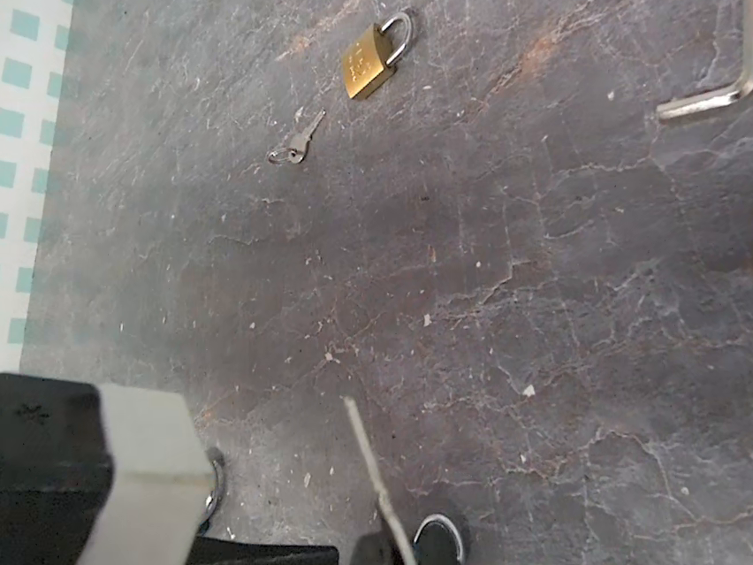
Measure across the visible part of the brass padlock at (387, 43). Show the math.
Actual size ≈ 4.2 cm
Endpoints: (346, 85), (413, 18)
Size in pixels = sqrt((413 - 346)^2 + (85 - 18)^2) = 95 px
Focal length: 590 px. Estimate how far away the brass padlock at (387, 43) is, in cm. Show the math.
Depth = focal length * actual size / size in pixels = 590 * 4.2 / 95 = 26.1 cm
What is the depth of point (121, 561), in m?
0.109
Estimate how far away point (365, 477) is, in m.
0.251
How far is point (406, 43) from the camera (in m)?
0.262
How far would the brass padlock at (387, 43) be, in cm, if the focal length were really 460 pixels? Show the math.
Depth = focal length * actual size / size in pixels = 460 * 4.2 / 95 = 20.3 cm
